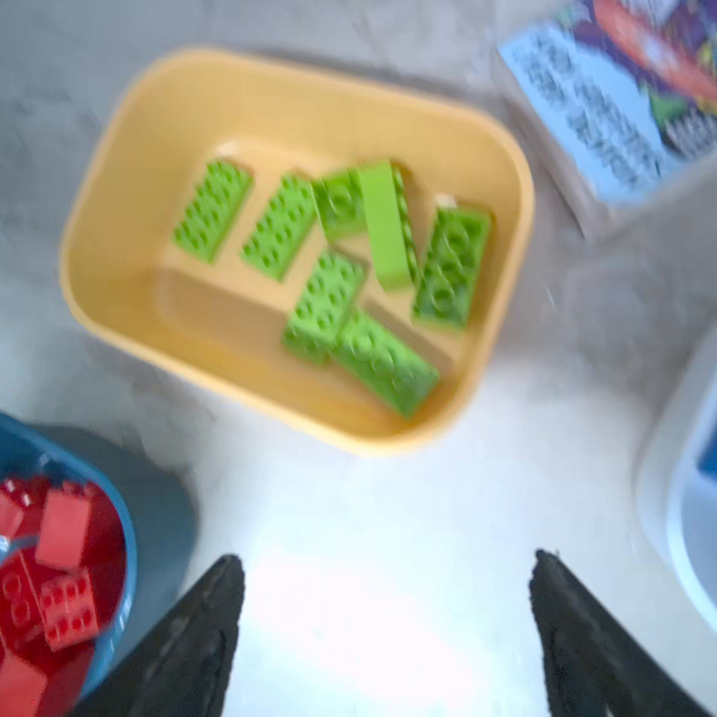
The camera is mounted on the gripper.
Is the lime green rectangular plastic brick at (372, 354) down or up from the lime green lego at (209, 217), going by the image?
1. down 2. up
1. down
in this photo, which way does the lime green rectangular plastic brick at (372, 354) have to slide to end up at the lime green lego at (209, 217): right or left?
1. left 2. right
1. left
